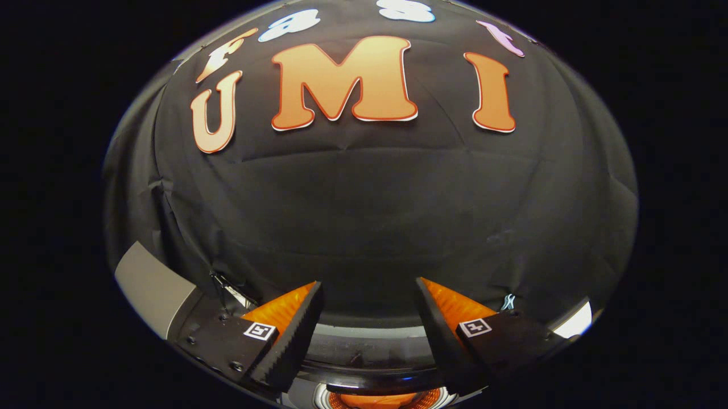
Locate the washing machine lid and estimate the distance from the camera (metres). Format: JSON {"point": null, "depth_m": null}
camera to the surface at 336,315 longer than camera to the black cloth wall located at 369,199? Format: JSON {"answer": true}
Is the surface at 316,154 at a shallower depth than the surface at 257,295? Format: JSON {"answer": true}
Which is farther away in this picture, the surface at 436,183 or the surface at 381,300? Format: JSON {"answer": "surface at 381,300"}
